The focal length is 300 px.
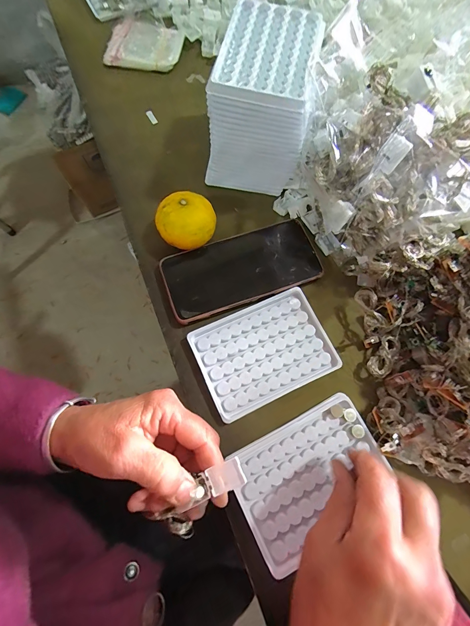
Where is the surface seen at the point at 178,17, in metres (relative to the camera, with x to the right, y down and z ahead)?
(-0.084, -0.436, 0.447)

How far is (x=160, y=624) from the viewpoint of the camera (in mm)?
287

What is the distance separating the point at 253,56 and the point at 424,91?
0.152 metres

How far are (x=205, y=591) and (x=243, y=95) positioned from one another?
485 millimetres

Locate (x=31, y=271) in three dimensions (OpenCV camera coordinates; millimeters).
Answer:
(-762, -155, 1138)

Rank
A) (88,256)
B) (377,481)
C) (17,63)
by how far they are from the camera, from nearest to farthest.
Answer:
(377,481) → (88,256) → (17,63)

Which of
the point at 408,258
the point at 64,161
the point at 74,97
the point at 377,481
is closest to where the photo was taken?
the point at 377,481

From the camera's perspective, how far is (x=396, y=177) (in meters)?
0.267

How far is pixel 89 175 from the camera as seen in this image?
1.048 metres

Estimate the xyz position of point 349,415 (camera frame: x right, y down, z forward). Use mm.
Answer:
(104, 93, 276)

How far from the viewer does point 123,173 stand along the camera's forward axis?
0.380 m

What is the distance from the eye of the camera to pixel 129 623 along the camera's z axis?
10.30 inches

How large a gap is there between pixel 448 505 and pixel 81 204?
4.443 ft

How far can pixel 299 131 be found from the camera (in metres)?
0.288

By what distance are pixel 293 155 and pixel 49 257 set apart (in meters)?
1.149

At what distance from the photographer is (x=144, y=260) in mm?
344

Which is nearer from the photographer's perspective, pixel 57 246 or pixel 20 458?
pixel 20 458

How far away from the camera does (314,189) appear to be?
27.8cm

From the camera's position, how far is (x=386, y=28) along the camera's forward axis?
0.363 meters

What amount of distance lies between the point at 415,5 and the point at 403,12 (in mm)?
16

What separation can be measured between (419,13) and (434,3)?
0.019 meters

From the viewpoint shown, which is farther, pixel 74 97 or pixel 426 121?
pixel 74 97

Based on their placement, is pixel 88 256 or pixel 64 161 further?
pixel 88 256
